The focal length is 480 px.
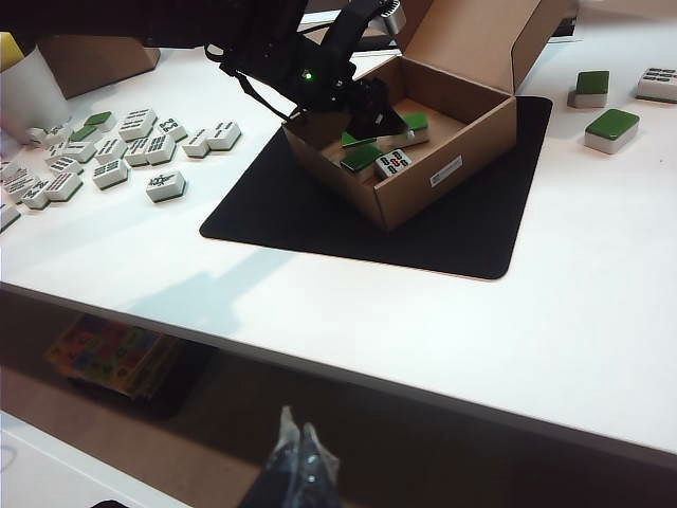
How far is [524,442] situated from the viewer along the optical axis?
1.09 metres

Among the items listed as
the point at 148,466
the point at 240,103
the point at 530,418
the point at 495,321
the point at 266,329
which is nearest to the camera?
the point at 530,418

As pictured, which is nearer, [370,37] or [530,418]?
[530,418]

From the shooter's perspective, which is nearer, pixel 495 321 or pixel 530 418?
pixel 530 418

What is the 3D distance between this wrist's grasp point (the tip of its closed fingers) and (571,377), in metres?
0.31

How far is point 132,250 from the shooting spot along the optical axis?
1.958 ft

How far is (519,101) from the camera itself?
595 mm

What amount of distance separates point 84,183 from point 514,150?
0.63m

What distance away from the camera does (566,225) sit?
1.462ft

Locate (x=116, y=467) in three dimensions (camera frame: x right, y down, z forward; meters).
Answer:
(-0.615, 0.580, 1.306)

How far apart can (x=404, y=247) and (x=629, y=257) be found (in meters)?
0.19

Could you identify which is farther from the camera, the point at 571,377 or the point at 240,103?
the point at 240,103

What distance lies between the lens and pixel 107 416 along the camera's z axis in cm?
142.7

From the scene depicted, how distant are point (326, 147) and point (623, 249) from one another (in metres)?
0.37

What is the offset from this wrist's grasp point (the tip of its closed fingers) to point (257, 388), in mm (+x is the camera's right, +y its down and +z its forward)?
(-236, 347, 1261)

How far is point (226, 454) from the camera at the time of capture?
124.6cm

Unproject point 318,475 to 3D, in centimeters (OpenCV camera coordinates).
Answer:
(-0.4, 3.7, 8.1)

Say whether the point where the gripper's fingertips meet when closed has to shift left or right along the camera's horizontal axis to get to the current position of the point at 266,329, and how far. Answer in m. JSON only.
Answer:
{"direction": "left", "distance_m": 0.065}

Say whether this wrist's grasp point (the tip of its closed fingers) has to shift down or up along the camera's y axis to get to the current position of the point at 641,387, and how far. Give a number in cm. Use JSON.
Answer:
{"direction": "down", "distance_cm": 5.6}

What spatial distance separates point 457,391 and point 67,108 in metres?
0.94

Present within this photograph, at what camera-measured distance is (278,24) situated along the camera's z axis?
16.32 inches

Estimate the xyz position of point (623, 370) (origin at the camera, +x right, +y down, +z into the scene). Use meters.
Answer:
(0.198, 0.084, 0.344)

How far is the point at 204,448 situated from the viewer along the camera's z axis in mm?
1277

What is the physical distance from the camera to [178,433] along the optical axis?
1.33 m

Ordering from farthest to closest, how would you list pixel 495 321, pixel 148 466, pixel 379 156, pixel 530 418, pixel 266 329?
pixel 148 466 > pixel 379 156 > pixel 266 329 > pixel 495 321 > pixel 530 418

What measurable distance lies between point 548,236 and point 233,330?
1.014 feet

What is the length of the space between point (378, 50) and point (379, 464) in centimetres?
89.4
